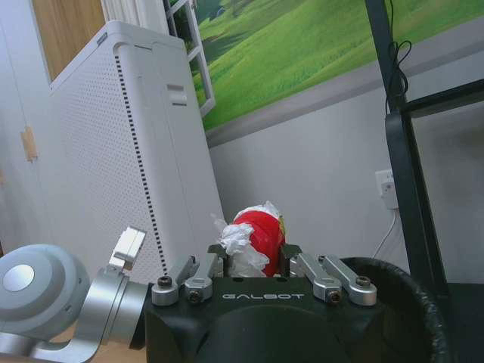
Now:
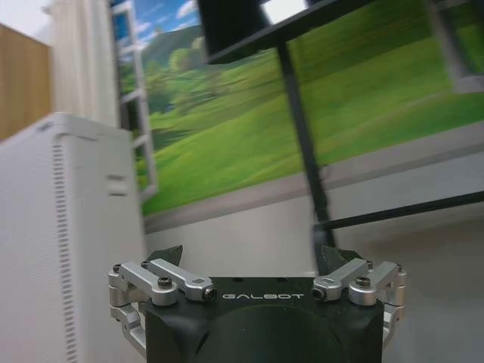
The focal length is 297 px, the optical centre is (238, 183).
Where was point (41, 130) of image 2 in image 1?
[99, 43]
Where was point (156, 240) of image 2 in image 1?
[219, 154]
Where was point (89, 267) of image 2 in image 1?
[163, 172]
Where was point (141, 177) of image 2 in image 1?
[199, 92]
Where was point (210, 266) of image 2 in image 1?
[275, 174]
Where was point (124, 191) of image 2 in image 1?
[184, 101]
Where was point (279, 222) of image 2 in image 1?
[347, 121]
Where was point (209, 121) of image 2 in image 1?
[265, 17]
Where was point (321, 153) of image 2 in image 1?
[400, 34]
